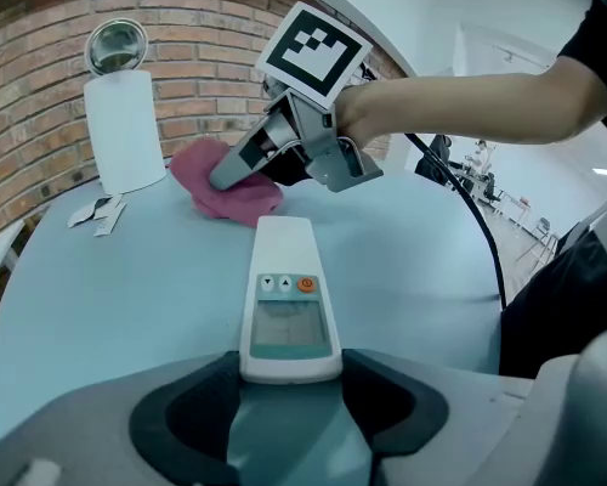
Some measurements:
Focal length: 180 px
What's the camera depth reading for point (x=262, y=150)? It's 16 cm away.
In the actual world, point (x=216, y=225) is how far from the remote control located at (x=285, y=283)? I get 13 cm.
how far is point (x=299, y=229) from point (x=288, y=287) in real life 5 cm or so.
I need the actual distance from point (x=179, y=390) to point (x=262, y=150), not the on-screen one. 18 cm
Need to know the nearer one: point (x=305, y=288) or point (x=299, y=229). Point (x=305, y=288) sits closer.
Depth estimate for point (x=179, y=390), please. About 4 cm.
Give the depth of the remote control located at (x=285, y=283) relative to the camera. 11 cm.
